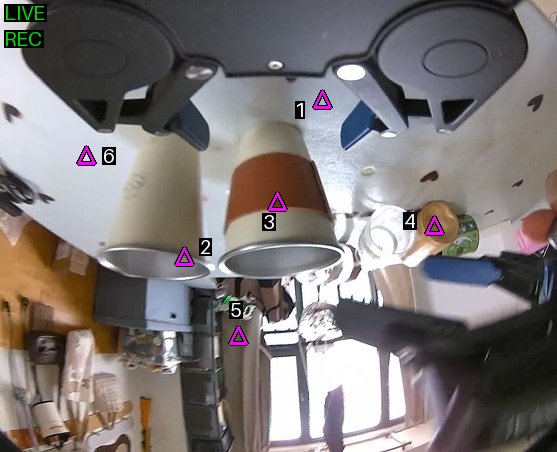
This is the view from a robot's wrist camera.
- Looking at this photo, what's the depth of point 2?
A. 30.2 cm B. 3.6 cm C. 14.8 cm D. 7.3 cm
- C.
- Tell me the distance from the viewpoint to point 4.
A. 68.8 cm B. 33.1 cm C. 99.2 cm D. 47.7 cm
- B.
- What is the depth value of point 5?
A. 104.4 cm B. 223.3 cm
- B.
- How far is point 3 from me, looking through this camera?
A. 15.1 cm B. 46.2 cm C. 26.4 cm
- A.
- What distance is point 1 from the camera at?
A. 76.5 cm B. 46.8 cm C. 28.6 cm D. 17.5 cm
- D.
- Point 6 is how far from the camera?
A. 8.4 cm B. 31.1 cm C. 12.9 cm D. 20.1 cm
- D.
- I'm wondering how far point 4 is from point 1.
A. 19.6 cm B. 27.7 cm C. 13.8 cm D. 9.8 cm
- B.
